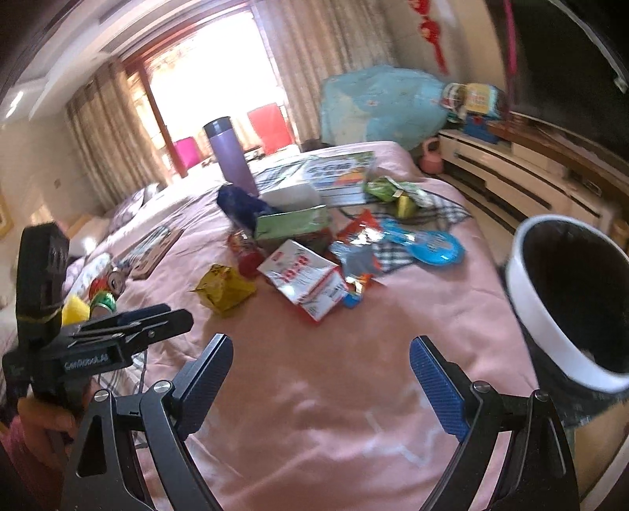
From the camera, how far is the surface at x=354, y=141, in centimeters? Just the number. 151.9
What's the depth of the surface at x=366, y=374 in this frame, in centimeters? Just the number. 16.0
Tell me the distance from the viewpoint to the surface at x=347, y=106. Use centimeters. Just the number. 150.0
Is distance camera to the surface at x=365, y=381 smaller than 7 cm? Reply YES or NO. NO
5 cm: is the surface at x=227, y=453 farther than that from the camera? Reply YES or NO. YES
